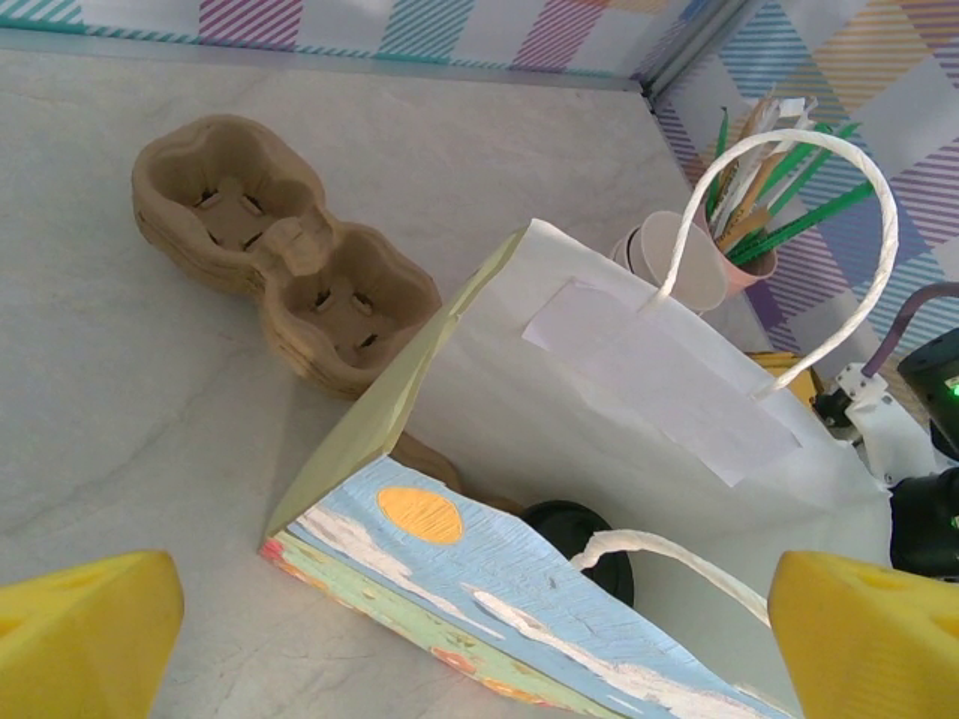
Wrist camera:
The horizontal offset in the image from the tool tip to the brown moulded-pulp cup carrier is 0.129m to the left.
Ignoring sideways offset, the brown moulded-pulp cup carrier is ahead of the fingertips along the gripper's axis by 0.305m.
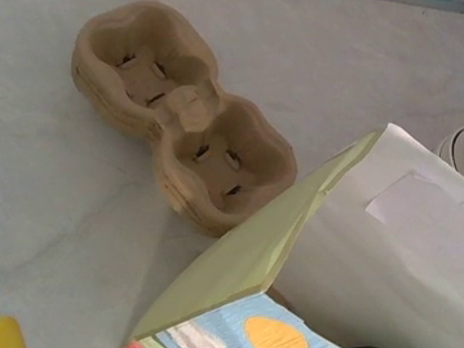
The horizontal offset in the image from the tool tip to the brown pulp cup carrier at (180, 113) is 0.078m to the left.
Ignoring sideways offset, the brown pulp cup carrier at (180, 113) is ahead of the fingertips along the gripper's axis by 0.321m.
